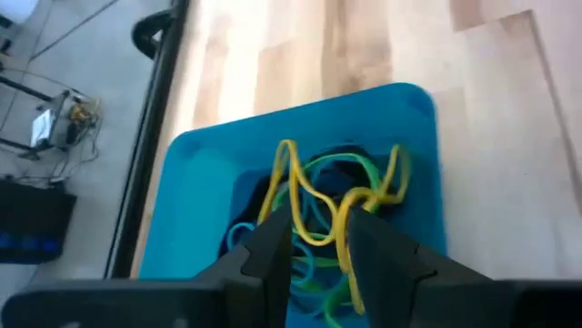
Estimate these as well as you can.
Prompt: Are the gripper and the blue bin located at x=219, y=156 aligned to within 0.03 m? Reply YES or NO.
Response: NO

Prompt: Forward gap along the gripper's axis between gripper tips and the blue bin, in m? Digits only.
Response: 0.129

